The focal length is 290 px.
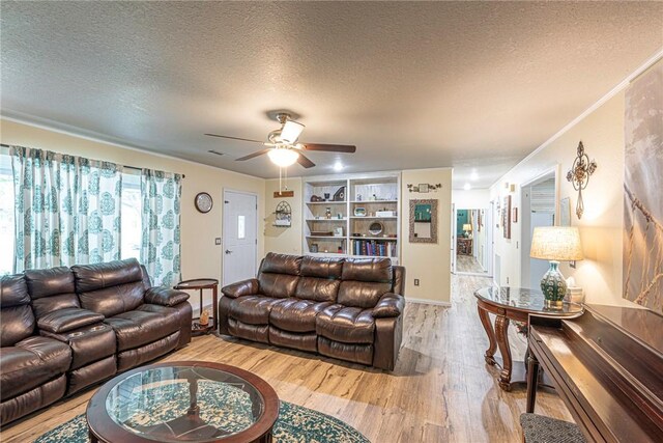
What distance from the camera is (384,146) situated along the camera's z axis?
378 centimetres

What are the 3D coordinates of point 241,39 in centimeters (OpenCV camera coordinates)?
(-48, -97, 156)

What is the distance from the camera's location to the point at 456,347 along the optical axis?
134 inches

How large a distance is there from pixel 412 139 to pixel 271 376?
115 inches

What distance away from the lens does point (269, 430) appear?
1.50m

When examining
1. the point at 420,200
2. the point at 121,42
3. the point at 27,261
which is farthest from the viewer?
the point at 420,200

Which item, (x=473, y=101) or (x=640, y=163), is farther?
(x=473, y=101)

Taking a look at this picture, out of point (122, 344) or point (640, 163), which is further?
point (122, 344)

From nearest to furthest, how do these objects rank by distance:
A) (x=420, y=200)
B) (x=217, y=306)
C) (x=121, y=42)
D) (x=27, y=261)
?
(x=121, y=42)
(x=27, y=261)
(x=217, y=306)
(x=420, y=200)

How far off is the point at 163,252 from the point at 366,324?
3.24m

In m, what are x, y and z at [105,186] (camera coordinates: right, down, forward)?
(-2.83, -0.44, 3.66)

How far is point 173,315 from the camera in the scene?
3141 mm

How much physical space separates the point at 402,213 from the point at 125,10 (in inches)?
190

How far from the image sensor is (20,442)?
1894 millimetres

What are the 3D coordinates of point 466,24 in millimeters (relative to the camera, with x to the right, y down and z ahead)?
(657, -956, 1421)

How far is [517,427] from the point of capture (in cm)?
207

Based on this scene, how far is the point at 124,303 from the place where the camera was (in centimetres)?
323

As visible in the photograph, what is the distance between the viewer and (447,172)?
520cm

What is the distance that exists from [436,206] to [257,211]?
375cm

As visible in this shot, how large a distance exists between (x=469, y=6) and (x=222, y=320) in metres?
3.69

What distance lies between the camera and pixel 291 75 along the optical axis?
1.92m

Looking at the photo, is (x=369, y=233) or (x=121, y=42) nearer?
(x=121, y=42)

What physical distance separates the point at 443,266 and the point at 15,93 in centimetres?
563
